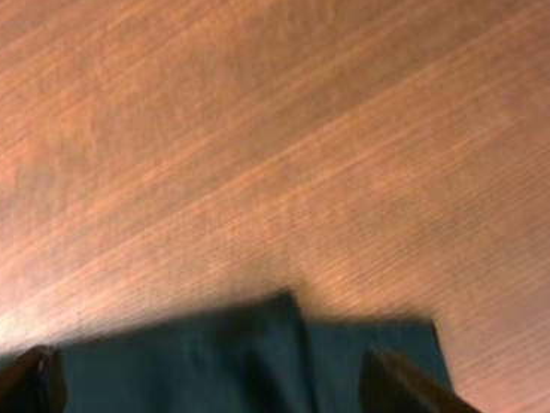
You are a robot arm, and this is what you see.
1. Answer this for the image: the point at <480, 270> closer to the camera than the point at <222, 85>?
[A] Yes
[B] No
A
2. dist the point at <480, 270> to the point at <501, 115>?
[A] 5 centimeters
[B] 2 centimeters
A
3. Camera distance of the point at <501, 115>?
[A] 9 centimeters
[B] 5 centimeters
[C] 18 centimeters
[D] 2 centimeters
C
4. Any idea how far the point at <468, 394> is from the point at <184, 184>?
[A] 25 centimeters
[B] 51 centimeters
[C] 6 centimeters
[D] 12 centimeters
D
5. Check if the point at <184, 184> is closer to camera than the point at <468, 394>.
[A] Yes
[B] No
B
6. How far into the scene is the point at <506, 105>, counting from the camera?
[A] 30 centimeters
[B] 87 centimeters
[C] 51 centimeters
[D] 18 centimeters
D
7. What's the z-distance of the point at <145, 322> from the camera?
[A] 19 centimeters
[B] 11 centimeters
A
